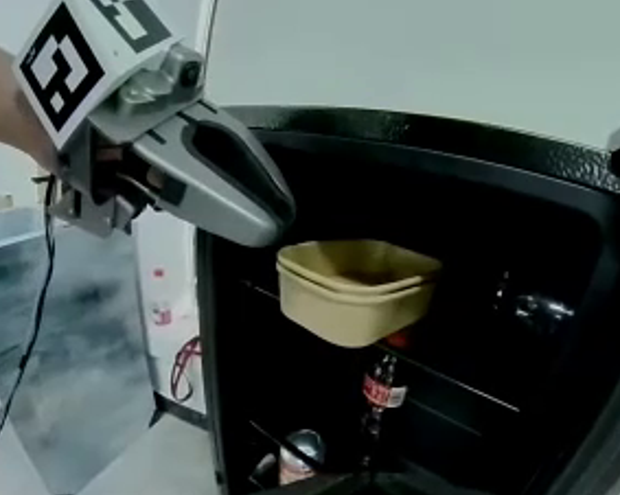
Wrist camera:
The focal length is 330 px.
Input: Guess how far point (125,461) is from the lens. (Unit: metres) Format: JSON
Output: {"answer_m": 1.004}
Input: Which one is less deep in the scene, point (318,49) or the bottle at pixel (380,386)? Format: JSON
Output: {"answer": "bottle at pixel (380,386)"}
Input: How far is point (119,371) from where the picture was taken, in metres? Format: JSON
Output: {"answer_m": 1.040}
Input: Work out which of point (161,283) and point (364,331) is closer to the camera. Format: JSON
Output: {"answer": "point (364,331)"}
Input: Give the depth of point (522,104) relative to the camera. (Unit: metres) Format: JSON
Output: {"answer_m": 0.760}
